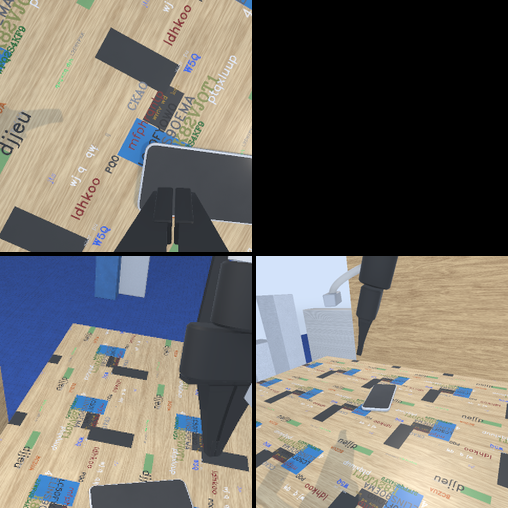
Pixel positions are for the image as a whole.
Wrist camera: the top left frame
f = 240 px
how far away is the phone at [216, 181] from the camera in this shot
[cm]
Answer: 25.2 cm
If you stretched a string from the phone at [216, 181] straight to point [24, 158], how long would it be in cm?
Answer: 20.1 cm
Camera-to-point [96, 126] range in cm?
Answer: 26.7 cm
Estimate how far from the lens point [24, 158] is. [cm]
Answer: 27.5 cm
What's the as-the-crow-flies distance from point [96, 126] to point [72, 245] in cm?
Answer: 12.7 cm
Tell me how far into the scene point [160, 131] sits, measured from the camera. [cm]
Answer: 26.1 cm
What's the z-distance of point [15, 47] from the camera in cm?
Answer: 26.7 cm
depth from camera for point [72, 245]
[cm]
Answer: 27.8 cm
